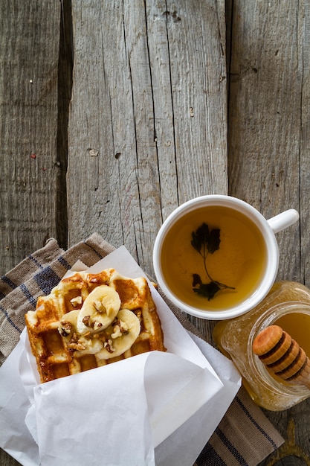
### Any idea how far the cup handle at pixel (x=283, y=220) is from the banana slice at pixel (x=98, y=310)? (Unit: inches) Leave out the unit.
6

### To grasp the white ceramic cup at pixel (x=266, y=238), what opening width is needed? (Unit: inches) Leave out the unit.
4

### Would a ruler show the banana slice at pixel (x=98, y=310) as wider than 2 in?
no

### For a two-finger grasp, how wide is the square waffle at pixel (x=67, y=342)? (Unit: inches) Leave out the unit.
4

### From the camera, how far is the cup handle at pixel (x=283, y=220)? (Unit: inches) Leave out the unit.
21

